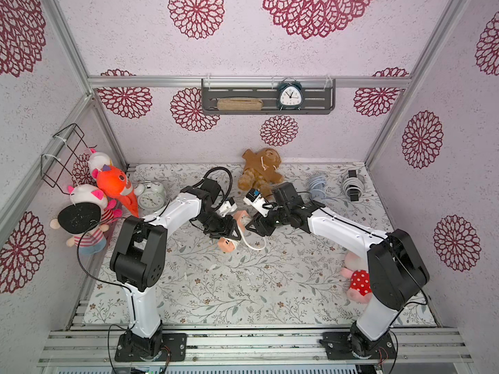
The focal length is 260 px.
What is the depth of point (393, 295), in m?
0.48
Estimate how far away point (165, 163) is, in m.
1.26
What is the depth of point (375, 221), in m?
1.04
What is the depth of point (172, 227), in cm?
58.5
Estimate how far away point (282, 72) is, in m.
0.94
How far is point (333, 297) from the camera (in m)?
0.85
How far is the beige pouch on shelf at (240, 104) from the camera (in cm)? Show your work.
Endpoints: (216, 104), (263, 104)
Actual size: about 16.4 cm
Size in the image = 263 - 216 = 47 px
Depth = focal length * actual size / size in the image = 260 * 16.4 / 47 = 90.7 cm
